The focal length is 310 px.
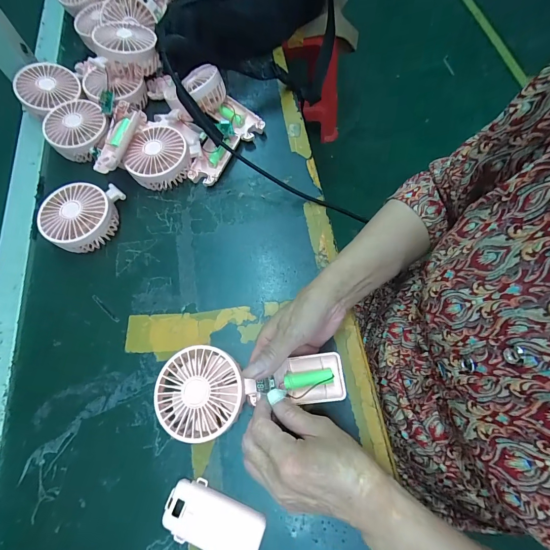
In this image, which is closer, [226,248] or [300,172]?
[226,248]

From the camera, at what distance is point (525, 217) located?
0.21m

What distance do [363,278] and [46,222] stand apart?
38.4 cm

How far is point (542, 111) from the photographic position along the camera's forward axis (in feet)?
0.71

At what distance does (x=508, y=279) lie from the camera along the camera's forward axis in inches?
8.62

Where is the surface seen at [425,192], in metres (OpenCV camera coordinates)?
(0.169, -0.093, 0.346)

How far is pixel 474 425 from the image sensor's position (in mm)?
236

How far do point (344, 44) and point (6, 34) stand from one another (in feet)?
3.44

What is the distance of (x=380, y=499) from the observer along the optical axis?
22.4 centimetres

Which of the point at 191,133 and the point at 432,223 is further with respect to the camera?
the point at 191,133

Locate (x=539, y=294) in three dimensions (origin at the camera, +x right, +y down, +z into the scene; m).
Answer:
(0.176, 0.013, 0.204)

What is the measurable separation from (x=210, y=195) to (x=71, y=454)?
1.124 ft

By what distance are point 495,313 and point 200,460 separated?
300mm

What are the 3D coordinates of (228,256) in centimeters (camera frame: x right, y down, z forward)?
(-6.0, -2.3, 39.8)

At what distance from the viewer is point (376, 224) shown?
35.3 cm

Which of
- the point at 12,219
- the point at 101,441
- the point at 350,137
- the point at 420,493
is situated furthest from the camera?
the point at 350,137

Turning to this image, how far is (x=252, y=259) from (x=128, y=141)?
0.23 meters

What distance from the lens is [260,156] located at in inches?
18.00

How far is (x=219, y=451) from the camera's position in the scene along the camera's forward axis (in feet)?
1.03

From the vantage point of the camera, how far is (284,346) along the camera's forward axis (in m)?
0.28

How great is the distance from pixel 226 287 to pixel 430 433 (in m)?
0.27

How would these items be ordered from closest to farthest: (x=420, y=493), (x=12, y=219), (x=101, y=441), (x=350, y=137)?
(x=101, y=441), (x=420, y=493), (x=12, y=219), (x=350, y=137)
